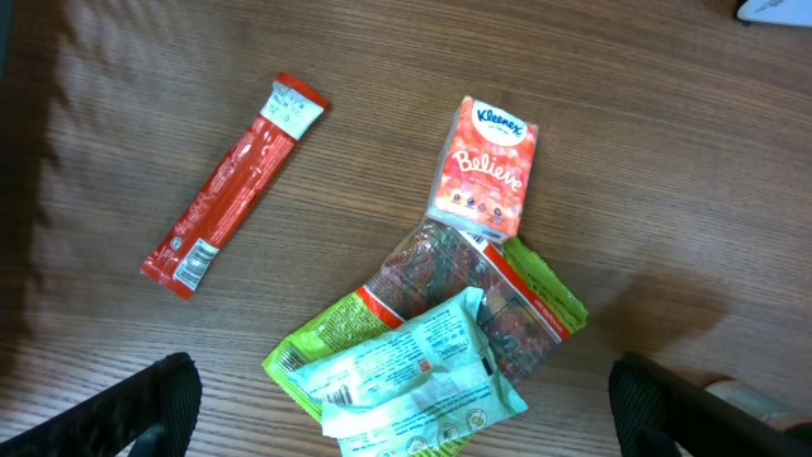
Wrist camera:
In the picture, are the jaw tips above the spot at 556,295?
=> no
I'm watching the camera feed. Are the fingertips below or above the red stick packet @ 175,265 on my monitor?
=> below
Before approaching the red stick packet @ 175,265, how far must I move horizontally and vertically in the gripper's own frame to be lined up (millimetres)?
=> left 142; down 58
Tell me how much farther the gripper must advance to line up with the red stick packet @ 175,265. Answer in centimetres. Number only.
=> 14.5
